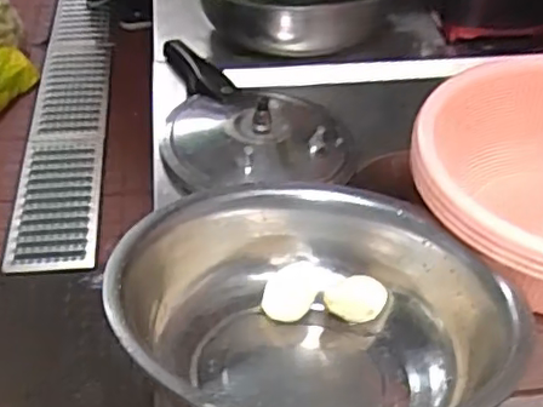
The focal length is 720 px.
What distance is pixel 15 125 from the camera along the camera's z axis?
2302mm

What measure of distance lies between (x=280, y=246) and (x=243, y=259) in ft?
0.16

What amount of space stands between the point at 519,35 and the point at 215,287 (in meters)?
0.71

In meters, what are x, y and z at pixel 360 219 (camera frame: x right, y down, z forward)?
(0.098, 0.020, 0.798)

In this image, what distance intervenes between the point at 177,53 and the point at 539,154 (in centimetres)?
53.7

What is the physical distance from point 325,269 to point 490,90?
0.32 m

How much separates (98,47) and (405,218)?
2.09m

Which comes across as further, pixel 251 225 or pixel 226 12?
pixel 226 12

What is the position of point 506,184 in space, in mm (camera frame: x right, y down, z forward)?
(290, -21, 903)

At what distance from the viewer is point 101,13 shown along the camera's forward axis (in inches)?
109.43

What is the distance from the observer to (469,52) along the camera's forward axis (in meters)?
1.16

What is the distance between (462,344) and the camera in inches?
27.50

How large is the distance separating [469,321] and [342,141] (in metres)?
0.43

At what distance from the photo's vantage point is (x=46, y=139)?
2.24 m

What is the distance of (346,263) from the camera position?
797mm

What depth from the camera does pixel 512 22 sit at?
121.6 cm

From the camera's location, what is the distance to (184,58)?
3.598 ft

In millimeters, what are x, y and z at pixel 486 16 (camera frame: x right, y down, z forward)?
(348, -300, 1212)

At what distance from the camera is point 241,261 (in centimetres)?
77.6
